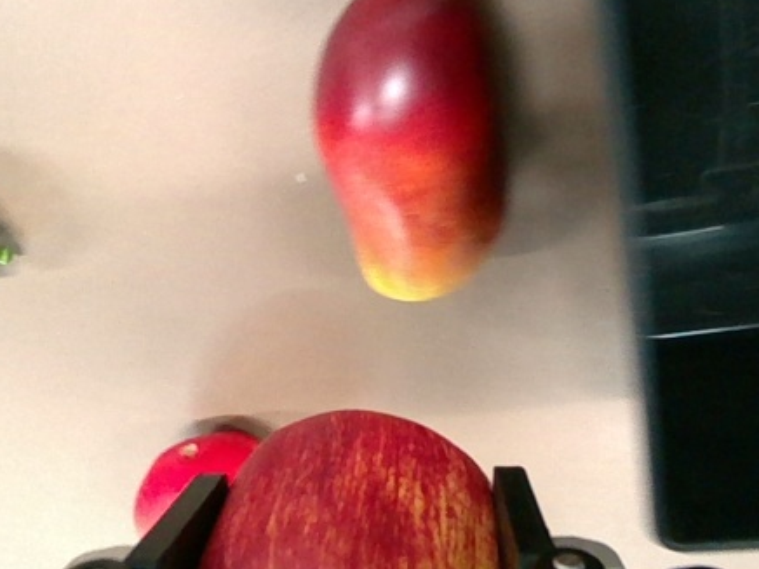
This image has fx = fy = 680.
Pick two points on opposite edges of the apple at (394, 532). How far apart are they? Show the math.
Real size ≈ 5.7 cm
Endpoints: (213, 532), (495, 532)
Size in the image = 495 - 213 = 282 px
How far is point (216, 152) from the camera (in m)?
0.282
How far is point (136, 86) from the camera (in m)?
0.271
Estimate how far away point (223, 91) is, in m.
0.268
